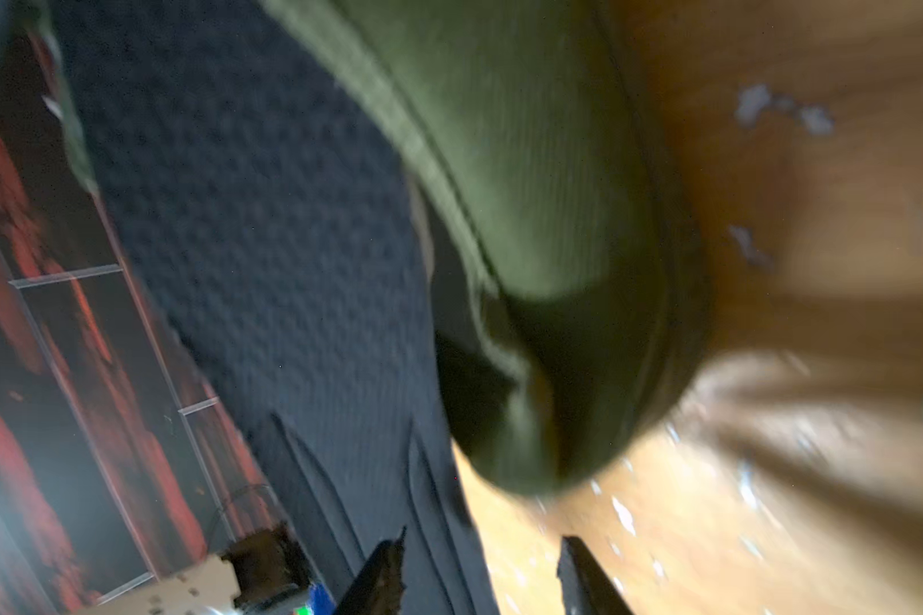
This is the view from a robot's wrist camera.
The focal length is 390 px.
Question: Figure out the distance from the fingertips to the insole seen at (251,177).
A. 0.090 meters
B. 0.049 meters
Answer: A

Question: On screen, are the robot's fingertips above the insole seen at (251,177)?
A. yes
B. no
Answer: B

